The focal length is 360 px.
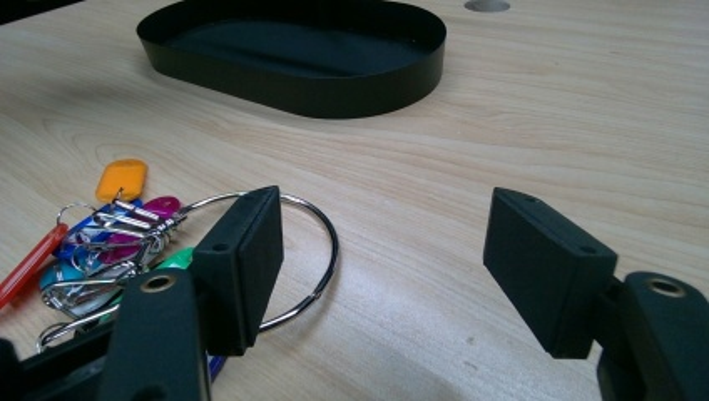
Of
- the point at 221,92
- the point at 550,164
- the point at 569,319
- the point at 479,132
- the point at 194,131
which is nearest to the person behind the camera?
the point at 569,319

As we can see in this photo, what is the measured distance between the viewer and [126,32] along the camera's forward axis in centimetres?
40.2

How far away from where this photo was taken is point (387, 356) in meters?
0.131

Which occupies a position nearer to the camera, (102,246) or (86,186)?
(102,246)

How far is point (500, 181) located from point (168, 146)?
20.7 centimetres

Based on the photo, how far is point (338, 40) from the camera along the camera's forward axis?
0.348m

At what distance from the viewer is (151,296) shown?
0.206 feet

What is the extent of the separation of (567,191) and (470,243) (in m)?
0.064

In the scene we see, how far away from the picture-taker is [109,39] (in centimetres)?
39.1

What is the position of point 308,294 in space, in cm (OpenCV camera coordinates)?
(-1.9, 3.9, 15.1)

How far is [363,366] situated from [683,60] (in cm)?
33.8

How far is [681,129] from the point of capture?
0.217 meters

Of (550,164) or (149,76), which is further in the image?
(149,76)

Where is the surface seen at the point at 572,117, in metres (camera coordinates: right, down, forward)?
(0.141, -0.053, 0.233)

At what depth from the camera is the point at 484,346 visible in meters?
0.131

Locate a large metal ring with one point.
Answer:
(320, 251)

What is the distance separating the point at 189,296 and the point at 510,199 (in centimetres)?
7.6

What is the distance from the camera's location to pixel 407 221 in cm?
17.7
